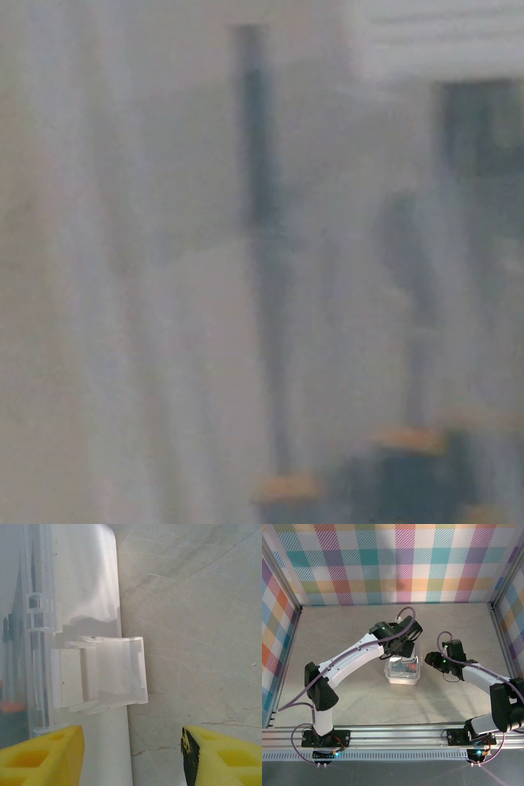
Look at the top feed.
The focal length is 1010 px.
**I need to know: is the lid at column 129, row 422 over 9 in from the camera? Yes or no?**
Yes.

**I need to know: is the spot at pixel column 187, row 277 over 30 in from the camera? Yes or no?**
No.

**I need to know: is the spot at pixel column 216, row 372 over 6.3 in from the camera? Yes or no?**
Yes.

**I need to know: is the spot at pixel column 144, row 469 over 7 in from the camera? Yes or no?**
Yes.

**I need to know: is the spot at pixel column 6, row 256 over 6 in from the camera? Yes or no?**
Yes.

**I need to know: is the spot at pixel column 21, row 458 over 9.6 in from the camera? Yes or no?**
Yes.

